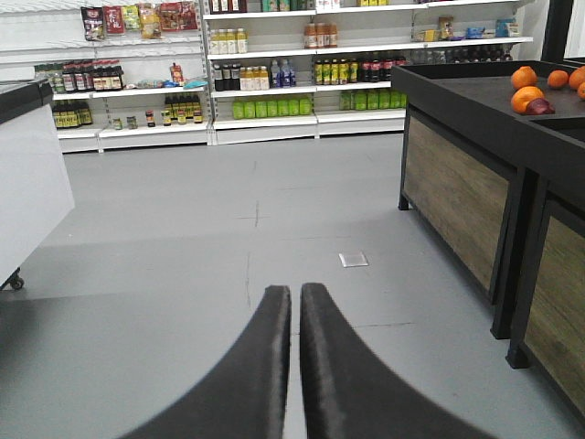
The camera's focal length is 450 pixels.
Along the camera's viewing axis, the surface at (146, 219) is 8.3 feet out.
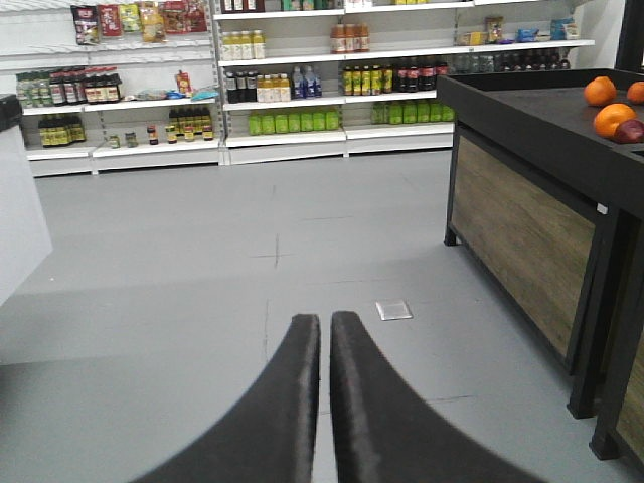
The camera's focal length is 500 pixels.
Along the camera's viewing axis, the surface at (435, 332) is 5.6 feet out.
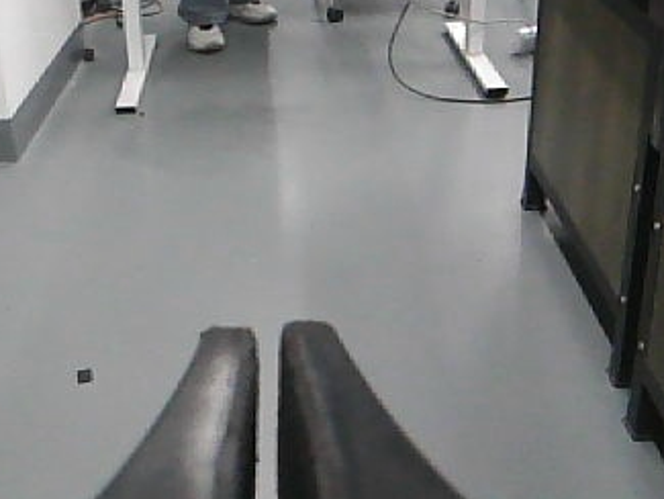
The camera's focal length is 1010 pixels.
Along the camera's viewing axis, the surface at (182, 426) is 0.3 feet out.
